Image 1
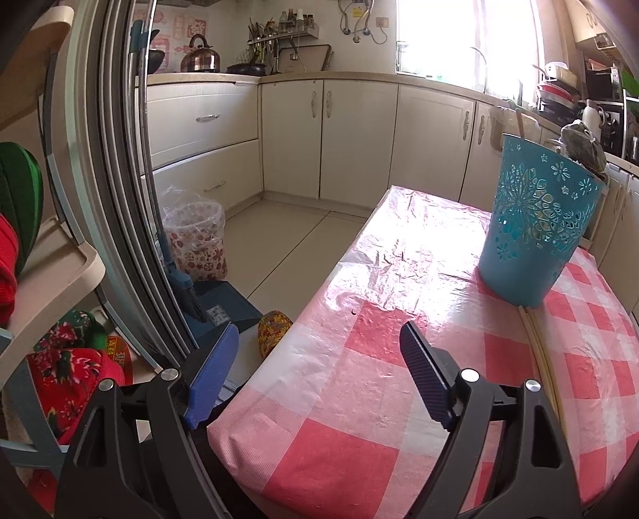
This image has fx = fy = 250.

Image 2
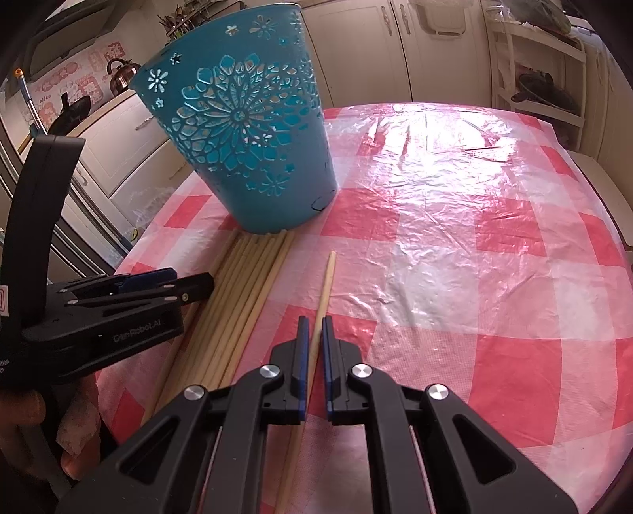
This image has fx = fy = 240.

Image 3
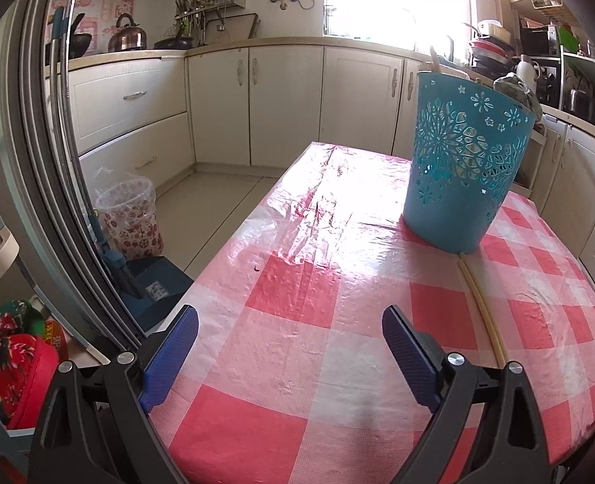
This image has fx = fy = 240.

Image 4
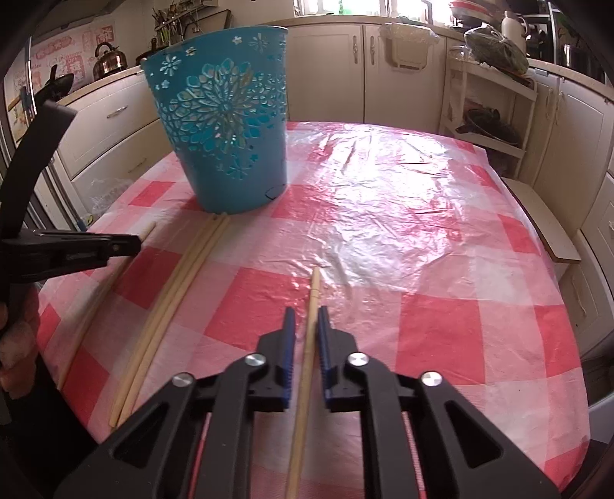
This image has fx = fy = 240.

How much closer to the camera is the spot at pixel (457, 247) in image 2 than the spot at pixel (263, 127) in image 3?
102.5 centimeters.

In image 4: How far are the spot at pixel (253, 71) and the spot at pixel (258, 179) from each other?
About 9.4 centimeters.

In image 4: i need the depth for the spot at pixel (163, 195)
About 25.3 centimeters.

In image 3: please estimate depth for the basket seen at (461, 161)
About 15.9 centimeters.

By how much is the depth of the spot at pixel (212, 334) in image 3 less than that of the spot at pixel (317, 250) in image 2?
4.4 centimeters.

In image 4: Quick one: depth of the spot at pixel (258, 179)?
About 19.4 centimeters.

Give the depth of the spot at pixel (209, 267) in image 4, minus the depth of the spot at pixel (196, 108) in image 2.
6.6 centimeters.

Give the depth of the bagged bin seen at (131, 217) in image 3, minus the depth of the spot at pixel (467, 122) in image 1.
-20.4 centimeters.

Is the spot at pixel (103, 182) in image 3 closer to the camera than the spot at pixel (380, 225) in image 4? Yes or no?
No.

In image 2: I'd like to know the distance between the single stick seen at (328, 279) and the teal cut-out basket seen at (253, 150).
About 9.3 centimeters.

